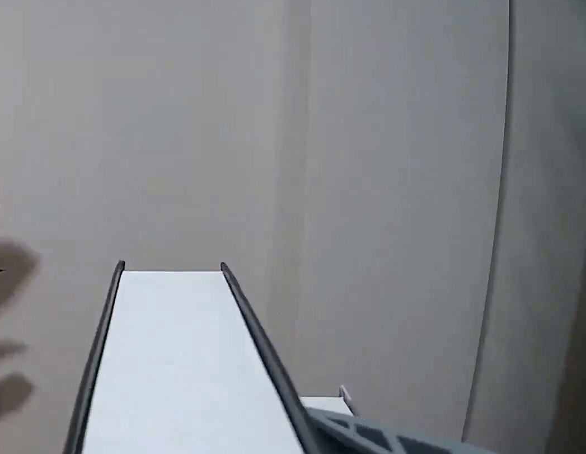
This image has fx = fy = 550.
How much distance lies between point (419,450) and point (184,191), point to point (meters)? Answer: Point (419,450) and point (184,191) are 1.38m apart.
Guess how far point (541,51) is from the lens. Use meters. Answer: Measured from the camera, point (541,51) is 1.66m away.
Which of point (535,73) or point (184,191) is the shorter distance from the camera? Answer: Looking at point (535,73) and point (184,191), what sits nearer the lens is point (184,191).
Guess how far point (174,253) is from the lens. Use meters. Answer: The scene depth at point (174,253) is 1.45m.
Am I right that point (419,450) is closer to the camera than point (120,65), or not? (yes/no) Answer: Yes
